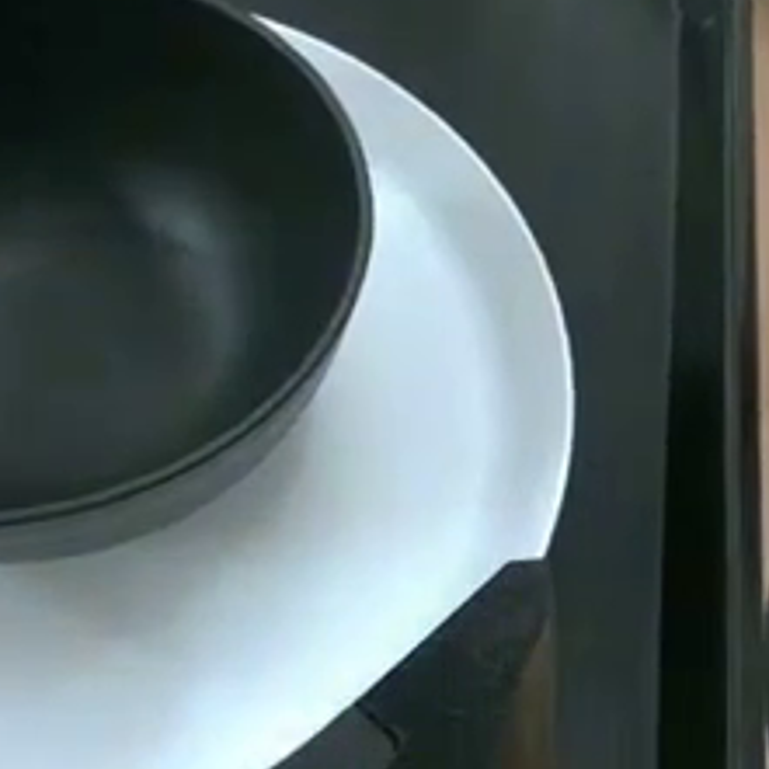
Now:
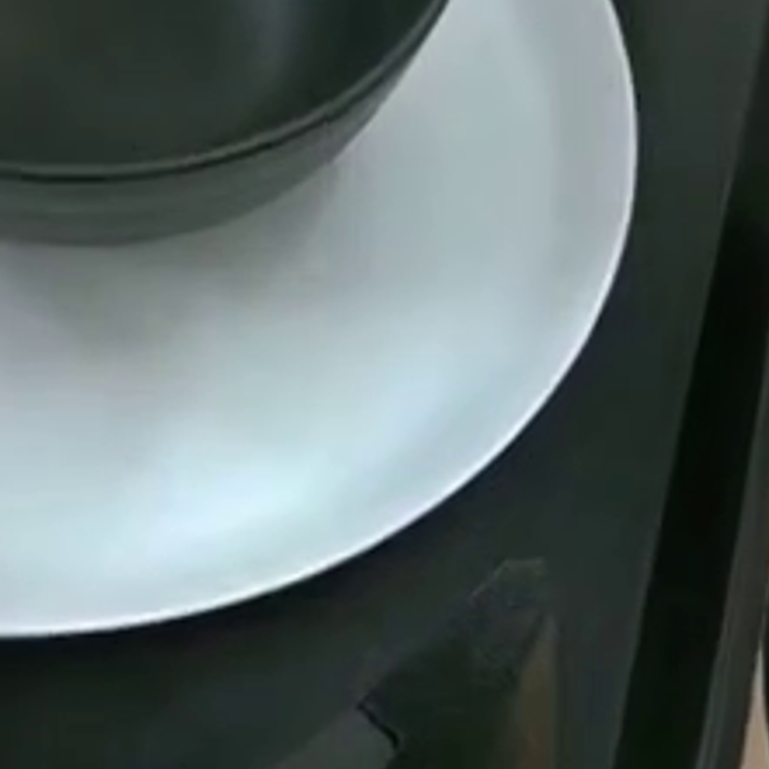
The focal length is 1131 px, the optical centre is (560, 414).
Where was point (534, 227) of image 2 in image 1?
[489, 440]
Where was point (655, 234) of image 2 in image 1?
[606, 418]
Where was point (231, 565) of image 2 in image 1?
out of view
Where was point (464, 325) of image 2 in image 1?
[440, 544]
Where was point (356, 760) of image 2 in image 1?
on the gripper
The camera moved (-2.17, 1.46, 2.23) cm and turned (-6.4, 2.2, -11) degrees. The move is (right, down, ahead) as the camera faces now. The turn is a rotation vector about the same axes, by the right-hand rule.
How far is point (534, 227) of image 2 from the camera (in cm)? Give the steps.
Match in image 1: (489, 440)
Lens distortion: small
With the camera's turn undone = (489, 440) rotated by (6.4, -2.2, 11) degrees = (454, 296)
Parallax in x = 454 - 534 = -80 px
Pixels from centre = 454 - 560 = -106 px
Depth = (focal length * move right - pixels from centre * move ahead) / parallax = (1131 * (-2.17) - (-106) * 2.23) / (-80) = (-2454.27 - (-236.38)) / (-80) = -2217.89 / (-80) = 27.7 cm
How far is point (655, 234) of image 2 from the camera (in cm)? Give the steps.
Match in image 1: (606, 418)
Lens distortion: small
With the camera's turn undone = (606, 418) rotated by (6.4, -2.2, 11) degrees = (573, 297)
Parallax in x = 573 - 655 = -82 px
Pixels from centre = 573 - 560 = 13 px
Depth = (focal length * move right - pixels from centre * move ahead) / parallax = (1131 * (-2.17) - 13 * 2.23) / (-82) = (-2454.27 - 28.99) / (-82) = -2483.26 / (-82) = 30.3 cm
